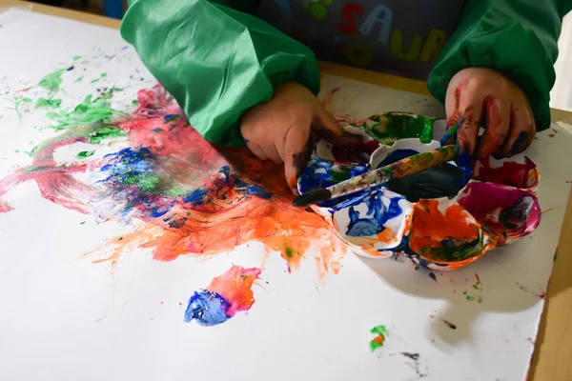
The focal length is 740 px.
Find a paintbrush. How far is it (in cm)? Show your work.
Pixel: (379, 175)
Edges: (292, 204), (454, 150)
Apparent size = sqrt((454 - 292)^2 + (204 - 150)^2) = 171 px
Actual size ≈ 11.8 cm
Distance from the camera = focal length * actual size / apparent size = 740 * 11.8 / 171 = 51.1 cm
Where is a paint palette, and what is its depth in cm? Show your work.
Pixel: (424, 198)
Edges: (300, 175), (539, 217)
Apparent size = sqrt((539 - 300)^2 + (217 - 175)^2) = 243 px
Actual size ≈ 16.8 cm
Distance from the camera = focal length * actual size / apparent size = 740 * 16.8 / 243 = 51.2 cm
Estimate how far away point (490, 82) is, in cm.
55.4
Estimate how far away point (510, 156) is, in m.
0.555
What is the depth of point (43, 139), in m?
0.611
